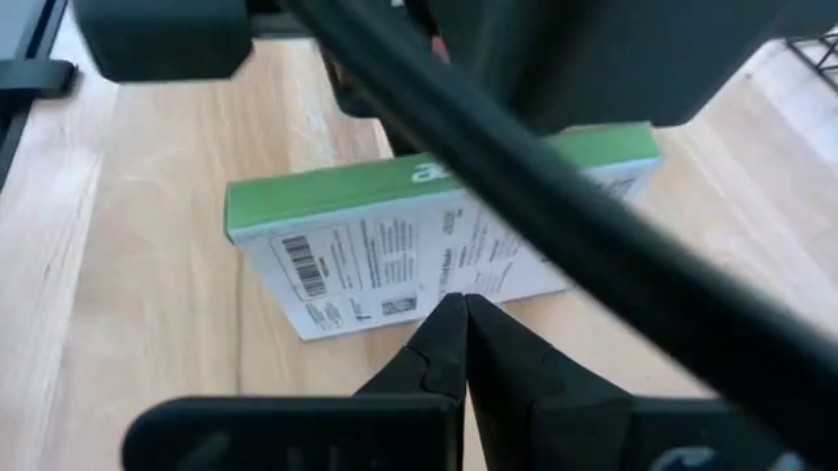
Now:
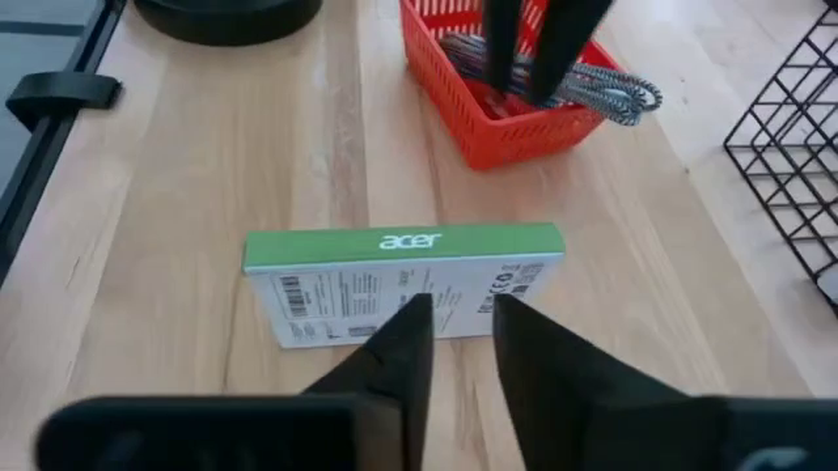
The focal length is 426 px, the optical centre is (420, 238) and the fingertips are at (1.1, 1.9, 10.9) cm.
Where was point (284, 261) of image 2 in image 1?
[284, 214]
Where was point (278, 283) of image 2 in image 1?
[281, 249]
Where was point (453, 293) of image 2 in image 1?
[512, 239]
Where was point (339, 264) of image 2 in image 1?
[360, 210]
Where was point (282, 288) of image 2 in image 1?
[287, 256]
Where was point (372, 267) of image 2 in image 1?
[405, 210]
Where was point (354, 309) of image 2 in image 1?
[386, 276]
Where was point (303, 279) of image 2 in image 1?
[313, 239]
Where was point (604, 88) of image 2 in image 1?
out of view
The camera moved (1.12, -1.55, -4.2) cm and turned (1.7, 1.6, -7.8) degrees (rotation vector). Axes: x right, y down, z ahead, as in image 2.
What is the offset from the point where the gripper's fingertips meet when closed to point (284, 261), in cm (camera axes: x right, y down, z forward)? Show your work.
Match in image 1: (284, 214)
Lens distortion: small
With the camera's turn undone = (284, 214) rotated by (-1.7, -1.6, 7.8) degrees = (275, 207)
Parallax in y = 207 − 261 = -54 px
Pixels from centre = 207 − 238 = -31 px
Depth = (focal length × move down − pixels from centre × move ahead) ÷ parallax = (426 × (-1.55) − (-31) × (-4.2)) ÷ (-54) = (-660.3 − 130.2) ÷ (-54) = -790.5 ÷ (-54) = 14.6 cm
Right of the camera = (x − centre x) × depth ÷ focal length = (284 − 420) × 14.6 ÷ 426 = -4.7 cm
Down from the camera = (y − centre y) × depth ÷ focal length = (261 − 238) × 14.6 ÷ 426 = 0.8 cm
From the fingertips = (right, down, depth) − fingertips = (-4.7, 0.8, 14.6) − (1.1, 1.9, 10.9) = (-5.8, -1.1, 3.7) cm
Between the fingers? no
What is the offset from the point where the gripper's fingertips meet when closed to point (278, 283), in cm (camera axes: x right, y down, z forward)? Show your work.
Match in image 1: (281, 249)
Lens distortion: small
With the camera's turn undone = (281, 249) rotated by (-1.7, -1.6, 7.8) degrees = (267, 242)
Parallax in y = 242 − 283 = -41 px
Pixels from centre = 242 − 238 = 4 px
Depth = (focal length × move down − pixels from centre × move ahead) ÷ parallax = (426 × (-1.55) − 4 × (-4.2)) ÷ (-41) = (-660.3 − (-16.8)) ÷ (-41) = -643.5 ÷ (-41) = 15.7 cm
Right of the camera = (x − centre x) × depth ÷ focal length = (278 − 420) × 15.7 ÷ 426 = -5.2 cm
Down from the camera = (y − centre y) × depth ÷ focal length = (283 − 238) × 15.7 ÷ 426 = 1.7 cm
From the fingertips = (right, down, depth) − fingertips = (-5.2, 1.7, 15.7) − (1.1, 1.9, 10.9) = (-6.3, -0.2, 4.8) cm
Between the fingers? no
